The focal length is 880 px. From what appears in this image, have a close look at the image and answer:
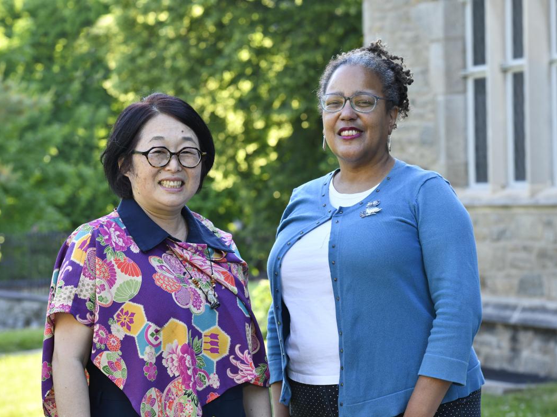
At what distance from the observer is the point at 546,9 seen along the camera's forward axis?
9384 mm

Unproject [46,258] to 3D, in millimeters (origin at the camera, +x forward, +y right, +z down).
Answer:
(20593, -5438, 1169)

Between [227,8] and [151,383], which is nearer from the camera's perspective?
[151,383]

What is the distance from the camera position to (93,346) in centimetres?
259

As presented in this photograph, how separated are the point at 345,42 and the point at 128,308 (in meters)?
15.1

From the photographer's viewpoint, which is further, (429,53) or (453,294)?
(429,53)

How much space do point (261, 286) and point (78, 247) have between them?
22.2 feet

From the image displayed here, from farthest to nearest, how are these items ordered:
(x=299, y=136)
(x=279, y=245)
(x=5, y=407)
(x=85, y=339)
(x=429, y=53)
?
(x=299, y=136) → (x=429, y=53) → (x=5, y=407) → (x=279, y=245) → (x=85, y=339)

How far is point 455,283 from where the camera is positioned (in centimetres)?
265

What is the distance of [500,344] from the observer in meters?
9.66

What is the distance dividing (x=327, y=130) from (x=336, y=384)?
0.85 meters

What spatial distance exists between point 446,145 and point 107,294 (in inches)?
324

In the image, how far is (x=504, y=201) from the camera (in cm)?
966

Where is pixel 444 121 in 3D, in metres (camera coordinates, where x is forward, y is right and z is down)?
(10.37, 1.96, -1.03)

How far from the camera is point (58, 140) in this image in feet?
88.2

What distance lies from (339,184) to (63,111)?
27.1 m

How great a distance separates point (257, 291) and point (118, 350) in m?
6.64

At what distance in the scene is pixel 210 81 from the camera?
18793 millimetres

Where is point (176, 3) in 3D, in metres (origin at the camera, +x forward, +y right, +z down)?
(17.99, -2.08, -4.21)

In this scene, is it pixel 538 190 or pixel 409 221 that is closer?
pixel 409 221

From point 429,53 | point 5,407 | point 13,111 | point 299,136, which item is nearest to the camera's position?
point 5,407

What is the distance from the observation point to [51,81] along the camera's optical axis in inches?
1137

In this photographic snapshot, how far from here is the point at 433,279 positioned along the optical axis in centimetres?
269
